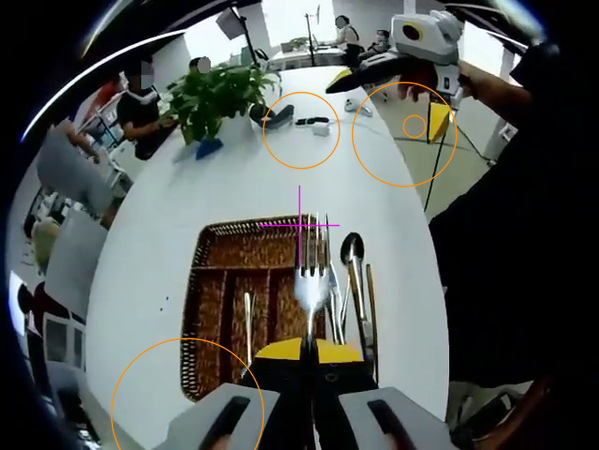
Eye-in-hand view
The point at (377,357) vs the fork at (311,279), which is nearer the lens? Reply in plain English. The closer one is the fork at (311,279).
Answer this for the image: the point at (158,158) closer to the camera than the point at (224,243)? no
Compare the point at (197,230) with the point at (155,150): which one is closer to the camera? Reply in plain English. The nearer one is the point at (197,230).
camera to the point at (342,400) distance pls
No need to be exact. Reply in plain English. Looks like 5 centimeters.
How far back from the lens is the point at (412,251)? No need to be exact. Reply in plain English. About 35 centimeters.
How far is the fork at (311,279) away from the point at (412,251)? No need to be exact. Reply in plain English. Around 30 centimeters, point to point.
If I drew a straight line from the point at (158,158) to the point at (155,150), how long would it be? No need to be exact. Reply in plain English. Straight line: 20 centimeters.
